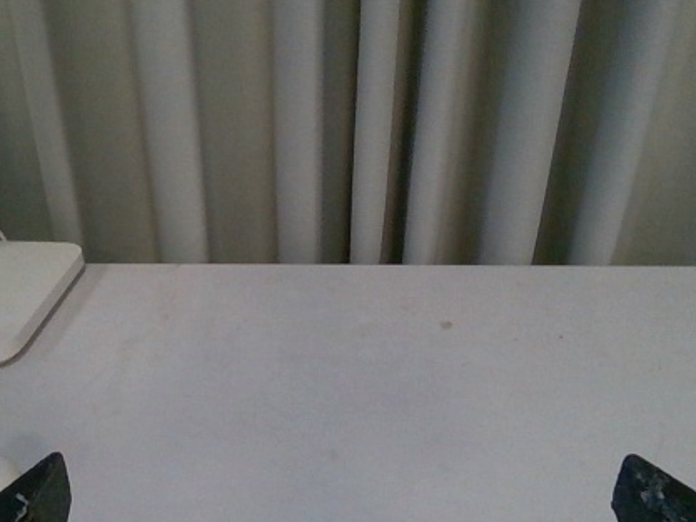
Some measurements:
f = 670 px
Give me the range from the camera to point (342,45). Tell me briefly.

About 53.1 cm from the camera.

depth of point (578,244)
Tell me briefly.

Around 58.1 cm.

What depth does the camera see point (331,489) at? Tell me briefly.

It's roughly 32.6 cm from the lens.

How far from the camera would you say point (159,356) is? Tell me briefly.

42.5 cm, roughly.

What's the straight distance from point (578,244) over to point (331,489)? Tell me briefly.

Roughly 34.8 cm in a straight line.

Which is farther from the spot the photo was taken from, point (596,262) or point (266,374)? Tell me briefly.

Point (596,262), it's more distant.

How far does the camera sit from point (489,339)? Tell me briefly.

45.6 cm.

